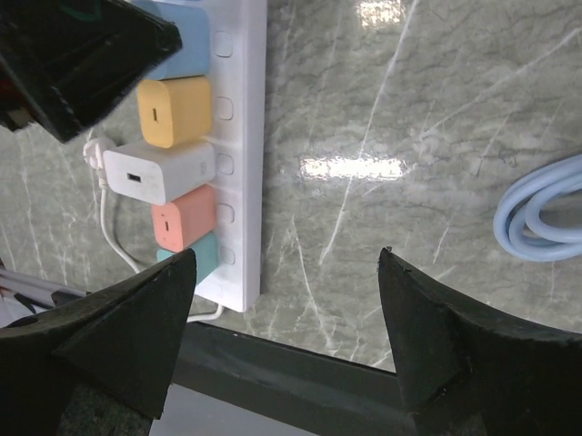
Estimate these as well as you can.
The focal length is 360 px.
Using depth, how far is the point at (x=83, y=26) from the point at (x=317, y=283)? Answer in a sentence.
They're about 24.5 cm apart.
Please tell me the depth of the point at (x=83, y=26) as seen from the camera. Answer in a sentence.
It's about 15.2 cm away.
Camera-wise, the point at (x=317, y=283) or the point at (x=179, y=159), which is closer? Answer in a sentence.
That would be the point at (x=179, y=159).
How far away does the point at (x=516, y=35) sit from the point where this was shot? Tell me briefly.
Estimated at 19.1 cm.
